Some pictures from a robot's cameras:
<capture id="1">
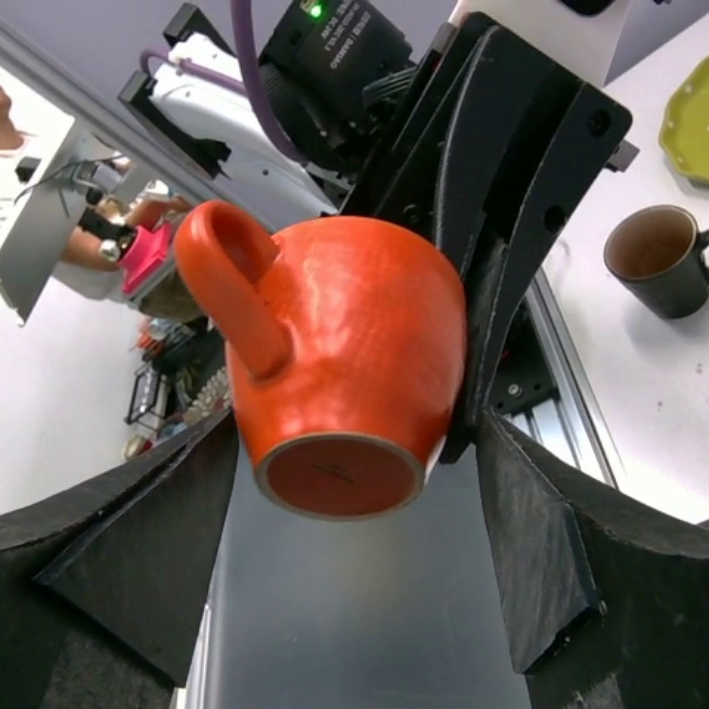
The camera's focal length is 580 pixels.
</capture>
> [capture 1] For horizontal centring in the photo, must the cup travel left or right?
left
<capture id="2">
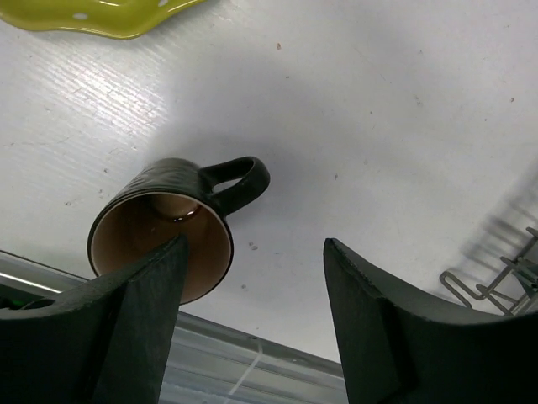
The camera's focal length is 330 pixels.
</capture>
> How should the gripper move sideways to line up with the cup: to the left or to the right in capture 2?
left
